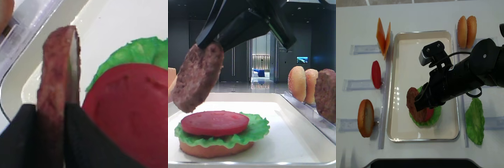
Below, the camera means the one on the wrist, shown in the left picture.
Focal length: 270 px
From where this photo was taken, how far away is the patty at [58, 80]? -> About 4.3 inches from the camera.
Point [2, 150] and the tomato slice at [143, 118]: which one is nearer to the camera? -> It looks like point [2, 150] is nearer.
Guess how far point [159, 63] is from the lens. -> The depth is 8.0 inches.
